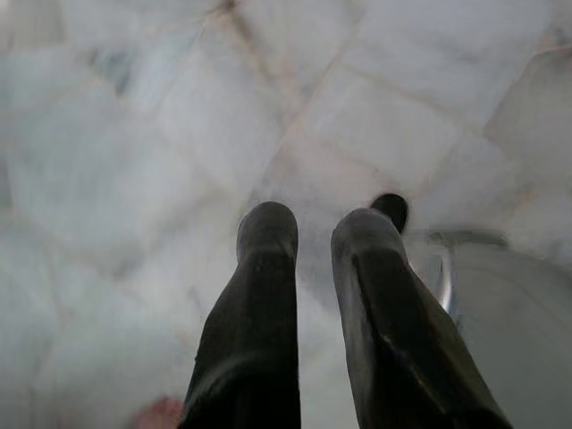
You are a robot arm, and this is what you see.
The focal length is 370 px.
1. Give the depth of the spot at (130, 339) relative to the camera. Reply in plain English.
The depth is 71.0 centimeters.
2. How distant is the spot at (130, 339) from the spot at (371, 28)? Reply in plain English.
Just about 73.8 centimeters.
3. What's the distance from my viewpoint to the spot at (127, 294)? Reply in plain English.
Looks like 69.3 centimeters.
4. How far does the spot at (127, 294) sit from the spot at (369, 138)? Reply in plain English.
About 53.6 centimeters.
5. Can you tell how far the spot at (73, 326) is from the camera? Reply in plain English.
The depth is 72.4 centimeters.
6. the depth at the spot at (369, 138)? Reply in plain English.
It's roughly 65.0 centimeters from the lens.
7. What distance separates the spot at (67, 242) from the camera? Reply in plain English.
It's about 69.2 centimeters away.
